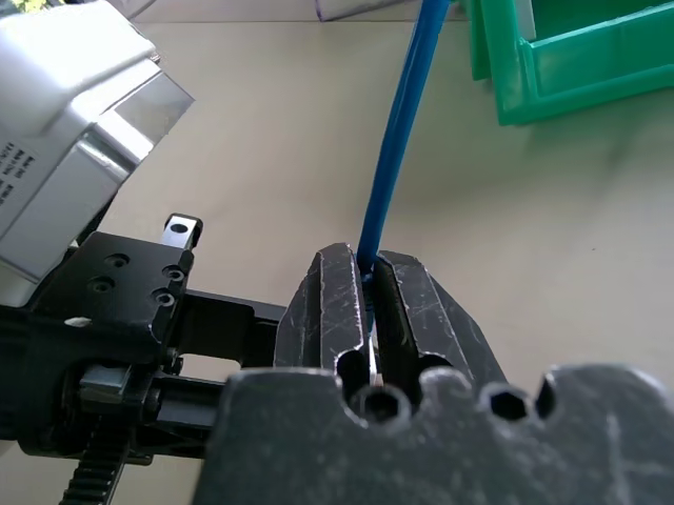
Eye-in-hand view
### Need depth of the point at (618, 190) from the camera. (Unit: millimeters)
Looks like 156 mm.

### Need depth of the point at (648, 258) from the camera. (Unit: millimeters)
Looks like 139 mm.

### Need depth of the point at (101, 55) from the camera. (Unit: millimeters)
Looks like 78 mm.

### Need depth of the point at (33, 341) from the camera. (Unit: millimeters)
Looks like 88 mm.

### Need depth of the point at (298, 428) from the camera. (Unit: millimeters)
Looks like 50 mm.

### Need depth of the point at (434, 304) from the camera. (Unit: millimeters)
Looks like 79 mm.

